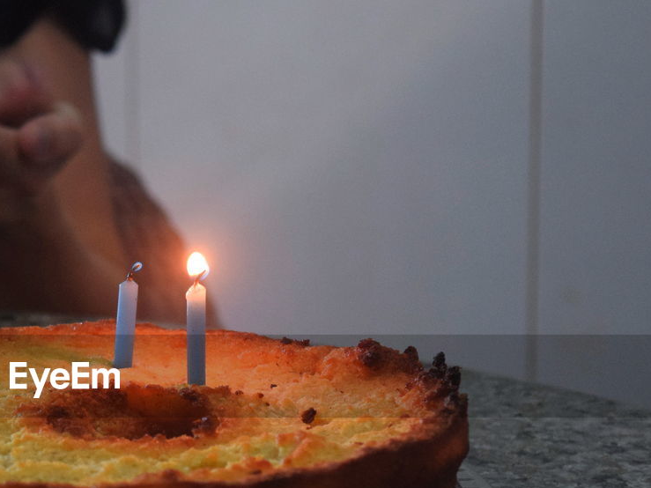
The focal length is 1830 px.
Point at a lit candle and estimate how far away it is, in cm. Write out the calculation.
Pixel: (196, 320)
Edges: (196, 250), (196, 384)
Size in the image = 384 − 250 = 134 px
Actual size ≈ 5.0 cm
Depth = focal length × actual size / size in the image = 1830 × 5.0 / 134 = 68.3 cm
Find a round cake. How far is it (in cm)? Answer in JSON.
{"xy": [128, 457], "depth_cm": 61.0}
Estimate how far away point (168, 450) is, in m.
0.62
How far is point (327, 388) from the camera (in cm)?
69.4
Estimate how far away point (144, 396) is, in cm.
67.1
